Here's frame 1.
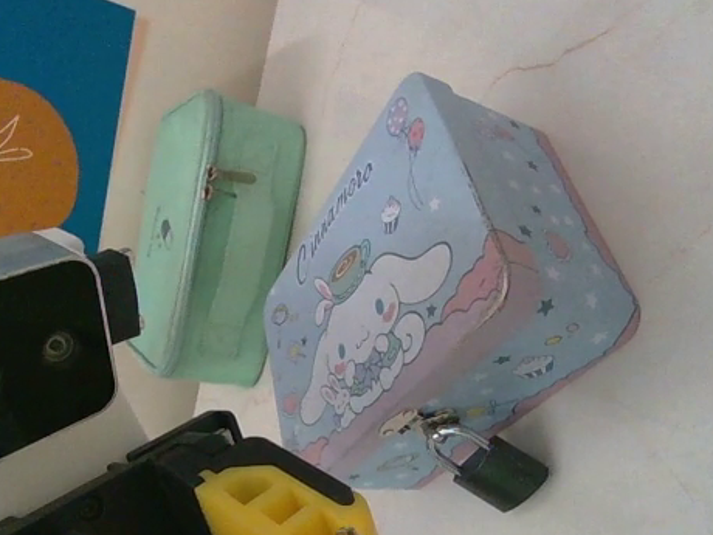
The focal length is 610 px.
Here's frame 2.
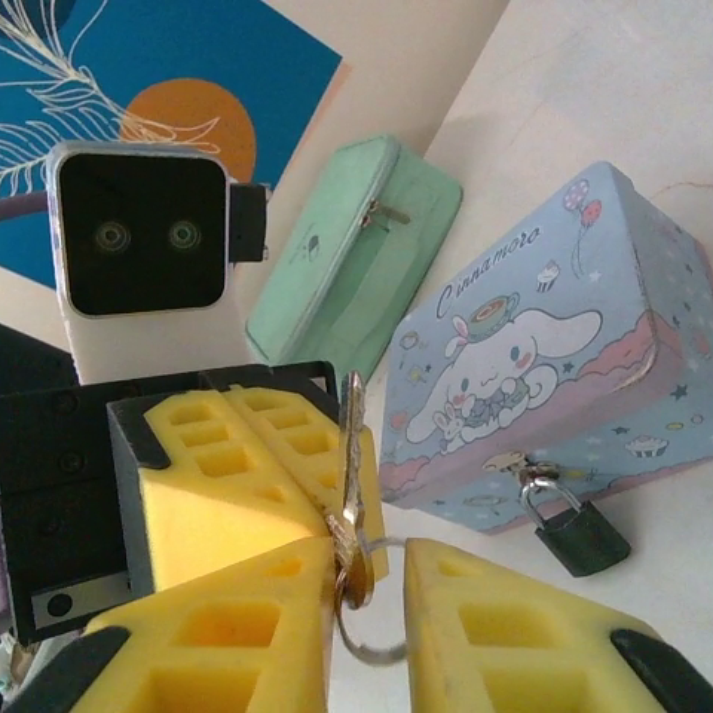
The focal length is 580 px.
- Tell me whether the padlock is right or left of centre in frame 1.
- right
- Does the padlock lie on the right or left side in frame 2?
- right
